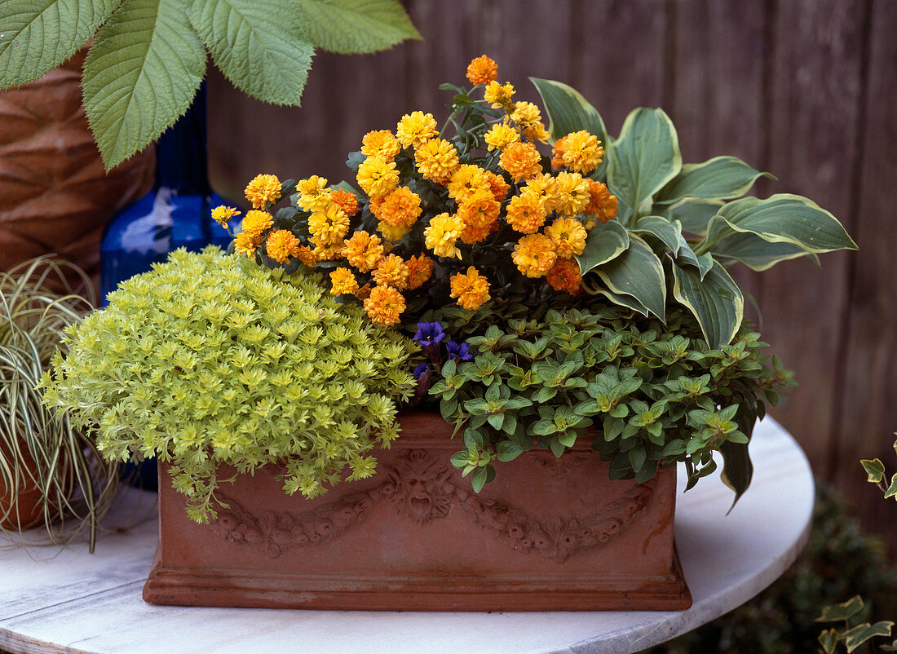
Prompt: How far apart are the blue glass bottle at 164,222 and the large green leaf at 779,224 in real space, point to point? Use inches. Roughly is fine. Spell it out.
Response: Twenty-two inches

Prompt: Okay, and how long is the terracotta planter box? Use inches. Roughly is fine. Spell it out.
Response: Fifteen inches

Prompt: What does the blue glass bottle measure lengthwise? Use inches. Roughly is fine. Spell it out.
Response: Fifteen inches

